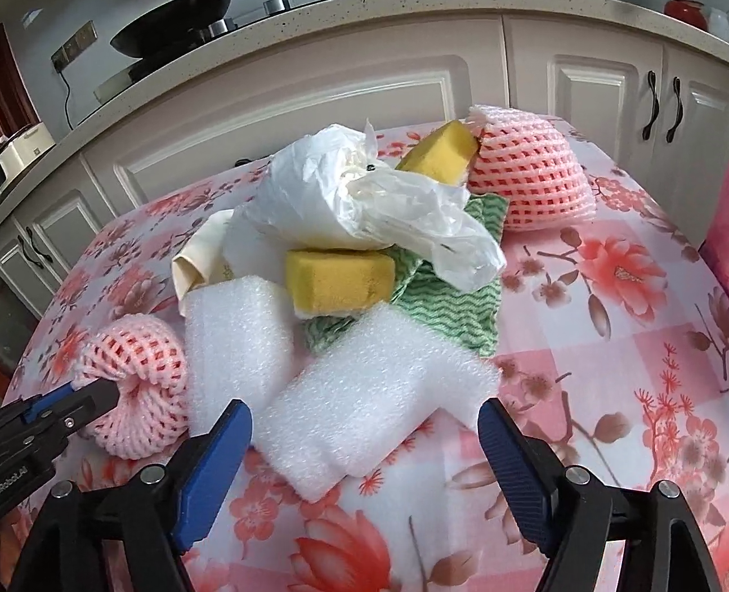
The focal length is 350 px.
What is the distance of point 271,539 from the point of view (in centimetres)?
13.5

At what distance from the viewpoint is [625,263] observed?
7.80 inches

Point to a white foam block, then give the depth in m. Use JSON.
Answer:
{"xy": [372, 394], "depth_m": 0.126}

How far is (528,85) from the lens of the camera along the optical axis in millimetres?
398

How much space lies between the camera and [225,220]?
26.4 cm

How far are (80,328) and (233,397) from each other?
0.312 meters

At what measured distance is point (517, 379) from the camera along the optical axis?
0.165 metres

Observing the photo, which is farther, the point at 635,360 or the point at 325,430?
the point at 635,360

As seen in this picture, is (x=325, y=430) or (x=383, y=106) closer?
(x=325, y=430)

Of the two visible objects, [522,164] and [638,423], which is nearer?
[638,423]

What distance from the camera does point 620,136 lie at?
1.386 feet

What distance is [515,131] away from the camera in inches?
6.94

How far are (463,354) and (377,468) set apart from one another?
0.237 feet

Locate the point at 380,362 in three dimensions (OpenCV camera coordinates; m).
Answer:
(0.006, 0.026, 0.133)

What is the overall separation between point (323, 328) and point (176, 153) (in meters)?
0.493

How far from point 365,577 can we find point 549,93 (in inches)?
22.92

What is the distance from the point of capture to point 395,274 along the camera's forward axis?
0.174 metres

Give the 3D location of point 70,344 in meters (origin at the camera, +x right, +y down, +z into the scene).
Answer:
(-0.344, 0.050, 0.294)
